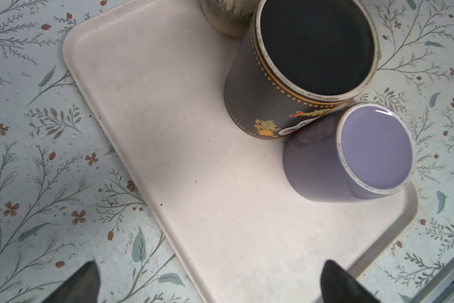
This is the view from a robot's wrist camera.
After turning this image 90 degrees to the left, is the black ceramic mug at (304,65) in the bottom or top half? top
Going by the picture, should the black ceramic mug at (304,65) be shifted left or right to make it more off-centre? right
